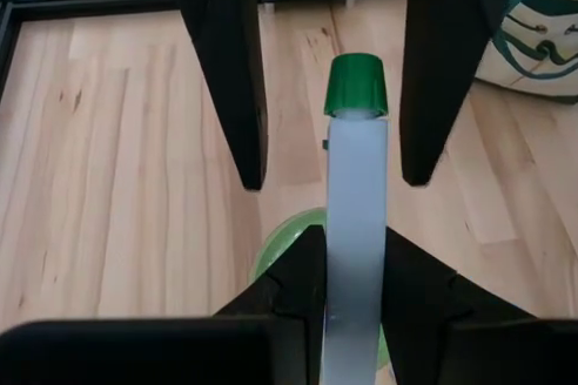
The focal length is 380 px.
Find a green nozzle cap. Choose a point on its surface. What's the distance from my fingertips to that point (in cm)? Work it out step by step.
Where the fingertips would meet: pixel (351, 247), depth ≈ 11.0 cm
Green nozzle cap: pixel (357, 79), depth ≈ 8.8 cm
Ahead = object depth - fingertip depth = 8.8 - 11.0 = -2.2 cm
Right of the fingertips ≈ 0.0 cm
Down from the fingertips ≈ -4.3 cm
Straight-line distance = √(ahead² + right² + down²) = √((-2.2)² + 0.0² + (-4.3)²) = 4.8 cm
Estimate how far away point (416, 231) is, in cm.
36.7
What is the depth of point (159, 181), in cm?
38.1
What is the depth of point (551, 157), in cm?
41.0
